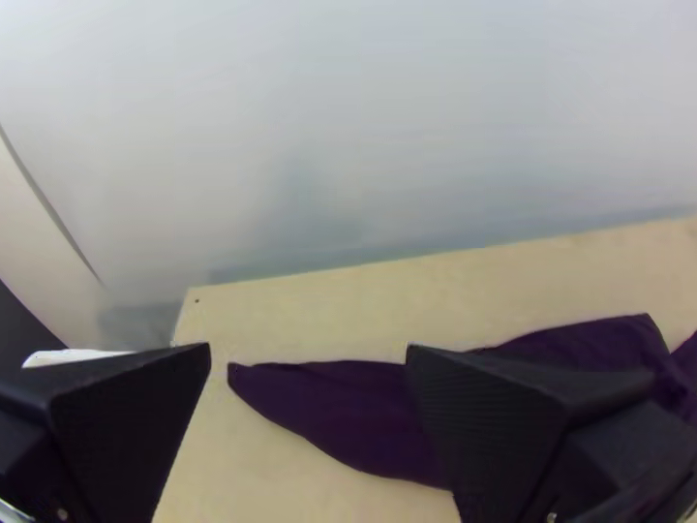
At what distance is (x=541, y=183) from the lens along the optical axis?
1.617ft

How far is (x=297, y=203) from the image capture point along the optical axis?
52.1cm

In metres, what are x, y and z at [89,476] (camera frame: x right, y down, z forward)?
(-0.047, 0.041, 0.038)

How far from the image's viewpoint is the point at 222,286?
0.461 m

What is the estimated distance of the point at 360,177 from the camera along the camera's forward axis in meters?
0.492

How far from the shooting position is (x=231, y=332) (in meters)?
0.398

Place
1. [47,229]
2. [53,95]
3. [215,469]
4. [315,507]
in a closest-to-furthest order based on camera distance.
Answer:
1. [315,507]
2. [215,469]
3. [53,95]
4. [47,229]

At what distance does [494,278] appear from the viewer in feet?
1.280

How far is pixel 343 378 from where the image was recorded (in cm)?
30.5

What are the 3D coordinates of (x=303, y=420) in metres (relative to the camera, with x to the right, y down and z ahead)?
(-0.039, 0.148, 0.284)

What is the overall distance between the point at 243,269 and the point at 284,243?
110mm

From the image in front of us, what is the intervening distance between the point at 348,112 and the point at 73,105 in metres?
0.454

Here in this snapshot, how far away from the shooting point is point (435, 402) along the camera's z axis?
0.293 ft

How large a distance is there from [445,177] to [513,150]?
0.122 meters

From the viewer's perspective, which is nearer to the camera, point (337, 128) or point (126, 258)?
point (337, 128)

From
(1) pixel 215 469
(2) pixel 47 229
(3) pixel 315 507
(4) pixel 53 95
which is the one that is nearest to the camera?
(3) pixel 315 507

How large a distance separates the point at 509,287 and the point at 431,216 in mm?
203

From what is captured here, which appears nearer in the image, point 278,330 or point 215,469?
point 215,469

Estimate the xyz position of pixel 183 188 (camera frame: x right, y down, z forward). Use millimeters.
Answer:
(-268, -123, 492)

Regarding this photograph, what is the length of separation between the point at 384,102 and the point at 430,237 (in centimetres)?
24.9

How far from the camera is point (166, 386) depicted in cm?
7.2

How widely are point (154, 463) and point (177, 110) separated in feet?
1.567

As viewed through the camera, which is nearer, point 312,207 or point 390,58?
point 390,58
